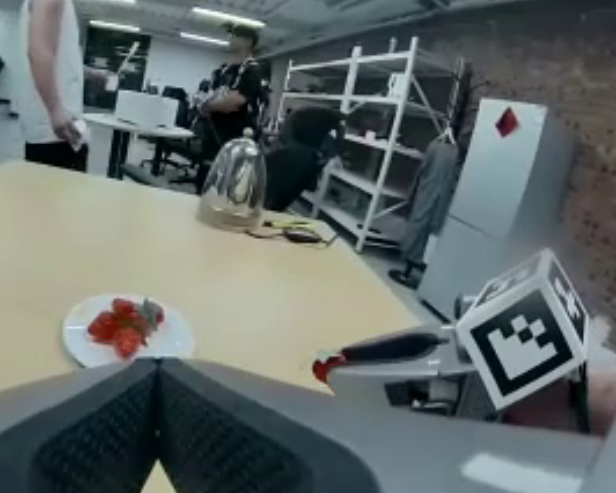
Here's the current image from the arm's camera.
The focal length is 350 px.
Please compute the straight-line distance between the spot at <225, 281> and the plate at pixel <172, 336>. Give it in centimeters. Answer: About 20.1 cm.
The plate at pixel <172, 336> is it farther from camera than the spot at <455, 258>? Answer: No.
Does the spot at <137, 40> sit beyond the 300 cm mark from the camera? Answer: Yes.
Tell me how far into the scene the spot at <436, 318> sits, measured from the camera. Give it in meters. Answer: The camera is 2.645 m from the spot at <436, 318>.
